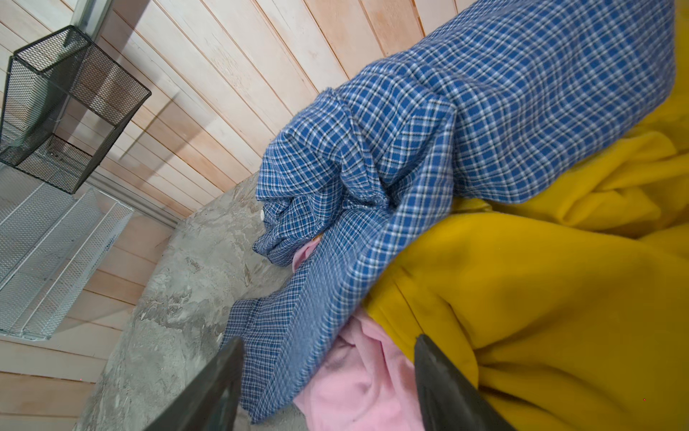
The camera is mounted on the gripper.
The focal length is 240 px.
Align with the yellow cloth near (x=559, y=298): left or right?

right

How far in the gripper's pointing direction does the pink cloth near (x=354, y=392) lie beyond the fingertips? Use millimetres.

~42 millimetres

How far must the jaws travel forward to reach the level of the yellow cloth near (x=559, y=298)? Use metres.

~0.015 metres

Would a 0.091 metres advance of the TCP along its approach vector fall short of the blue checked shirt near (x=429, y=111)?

no

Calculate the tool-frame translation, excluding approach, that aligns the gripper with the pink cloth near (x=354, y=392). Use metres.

0.022 metres right, then 0.106 metres down

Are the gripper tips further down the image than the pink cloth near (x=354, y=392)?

no

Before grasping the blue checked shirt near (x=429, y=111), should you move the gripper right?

yes

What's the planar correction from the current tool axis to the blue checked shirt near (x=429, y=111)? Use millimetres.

50 millimetres right, then 76 millimetres up

